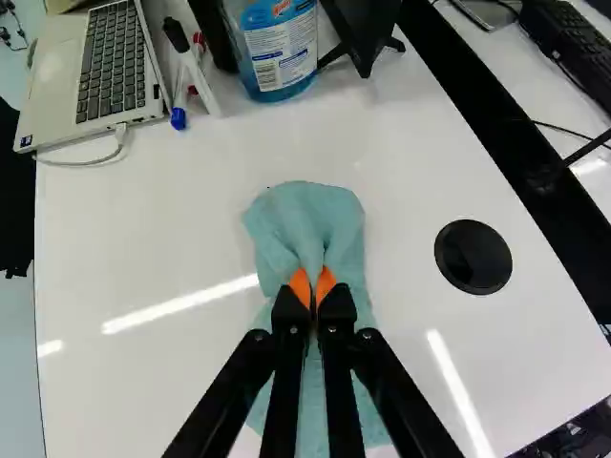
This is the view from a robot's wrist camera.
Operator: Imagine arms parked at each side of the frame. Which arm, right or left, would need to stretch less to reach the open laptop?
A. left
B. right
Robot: A. left
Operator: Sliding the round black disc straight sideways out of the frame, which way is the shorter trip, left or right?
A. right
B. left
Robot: A. right
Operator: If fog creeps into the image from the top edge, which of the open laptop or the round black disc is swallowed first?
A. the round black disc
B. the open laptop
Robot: B. the open laptop
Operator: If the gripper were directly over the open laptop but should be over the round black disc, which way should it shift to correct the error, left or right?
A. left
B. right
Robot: B. right
